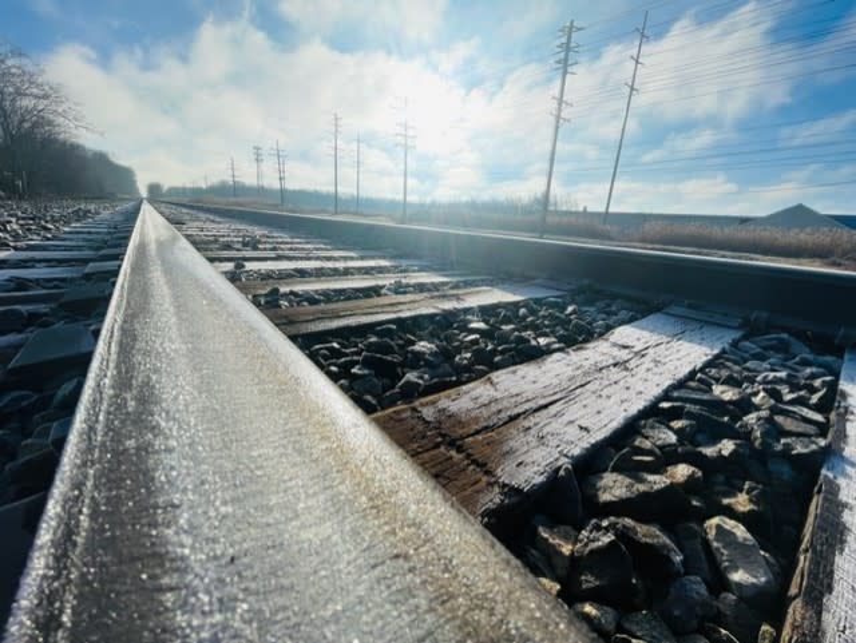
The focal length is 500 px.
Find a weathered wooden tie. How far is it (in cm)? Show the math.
Pixel: (547, 409)
Edges: (419, 463), (737, 329)
Size in pixels = √((737 − 419)² + (463 − 329)²) = 345 px
Actual size ≈ 95.0 cm
Distance from the camera = focal length × actual size / size in pixels = 500 × 95.0 / 345 = 137.7 cm
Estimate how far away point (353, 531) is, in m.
0.698
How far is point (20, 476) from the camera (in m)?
1.028
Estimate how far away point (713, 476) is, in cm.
121.5
